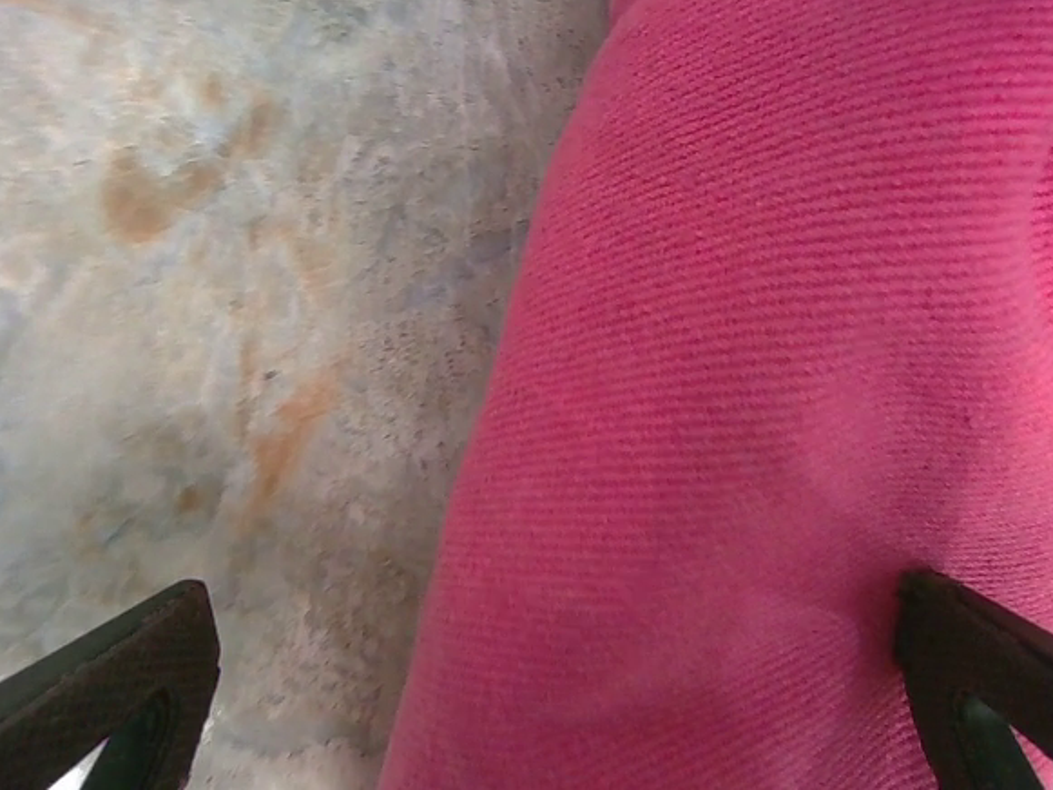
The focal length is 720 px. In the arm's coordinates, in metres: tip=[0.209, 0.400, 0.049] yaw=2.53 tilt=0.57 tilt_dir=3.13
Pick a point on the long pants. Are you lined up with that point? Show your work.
Long pants: at (772, 374)
Going straight down, the gripper lands at: (557, 618)
Error right in the picture ≈ 0.015 m
Error up in the picture ≈ 0.035 m
Picture right, in the arm's axes = (cos(yaw), sin(yaw)) = (cos(2.53), sin(2.53)) = (-0.819, 0.574)
Picture up, in the arm's axes = (-sin(yaw), cos(yaw)) = (-0.574, -0.819)
Move = error right · picture right + error up · picture up = 0.015 · (-0.819, 0.574) + 0.035 · (-0.574, -0.819) = (-0.032, -0.020) m
New position = tip + move = (0.209, 0.400) + (-0.032, -0.020) = (0.177, 0.380) m
Distance to move = √((-0.032)² + (-0.020)²) = 0.038 m
Lined up (within 0.02 m)? 0.038 ≥ 0.02, so no
